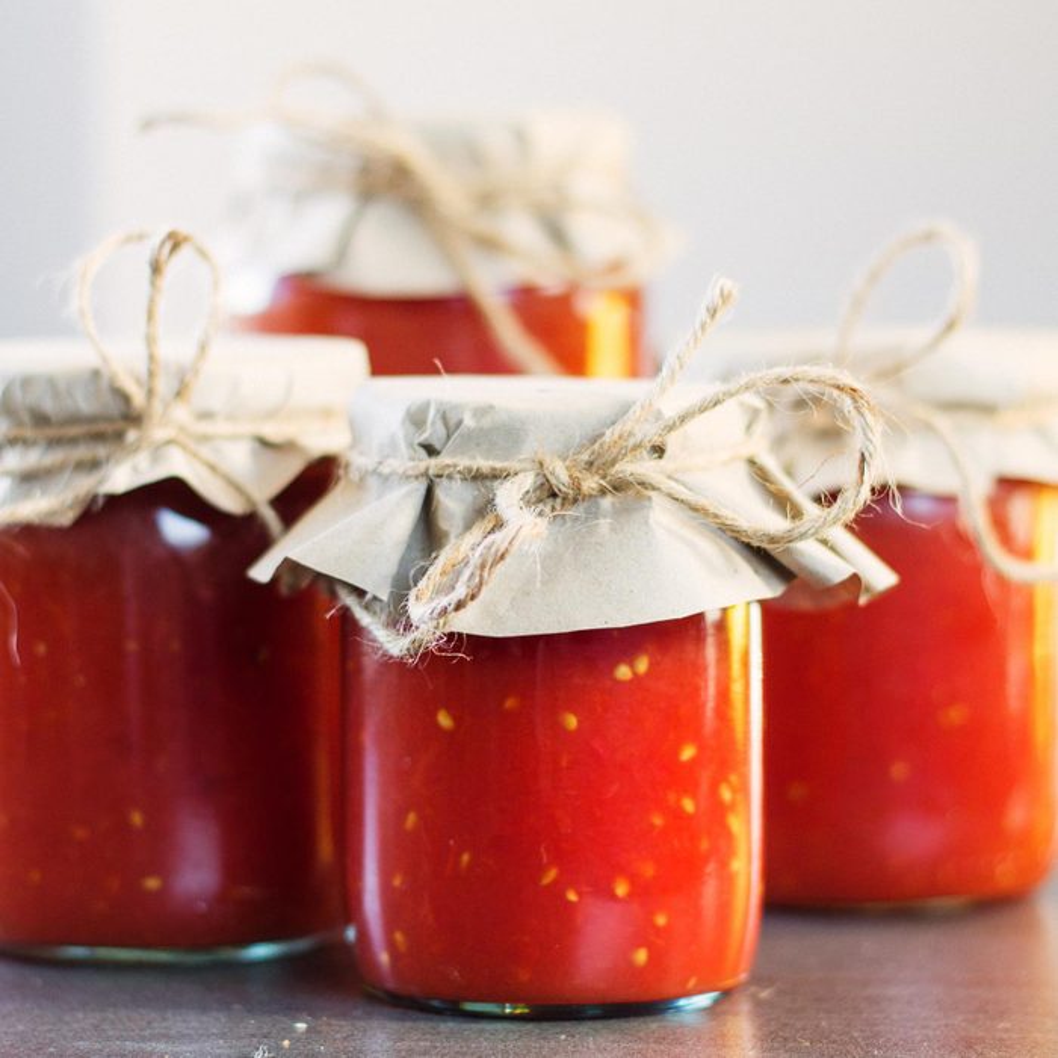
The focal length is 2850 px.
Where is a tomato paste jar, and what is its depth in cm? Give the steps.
Position in the image: (550, 694)
Endpoints: (537, 381), (569, 1011)
Size in pixels = √((569 - 537)² + (1011 - 381)²) = 631 px
Real size ≈ 11.4 cm
Depth = focal length · real size / size in pixels = 2850 · 11.4 / 631 = 51.5 cm
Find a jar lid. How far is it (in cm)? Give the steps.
Position in the image: (569, 504)
Endpoints: (319, 504), (863, 499)
Size in pixels = √((863 - 319)² + (504 - 499)²) = 544 px
Real size ≈ 9.8 cm
Depth = focal length · real size / size in pixels = 2850 · 9.8 / 544 = 51.3 cm
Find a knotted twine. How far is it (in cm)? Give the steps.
Position in the image: (615, 475)
Endpoints: (334, 588), (869, 398)
Size in pixels = √((869 - 334)² + (588 - 398)²) = 568 px
Real size ≈ 10.1 cm
Depth = focal length · real size / size in pixels = 2850 · 10.1 / 568 = 50.7 cm
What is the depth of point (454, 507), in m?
0.51
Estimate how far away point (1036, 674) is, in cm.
62.3
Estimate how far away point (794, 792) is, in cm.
61.5
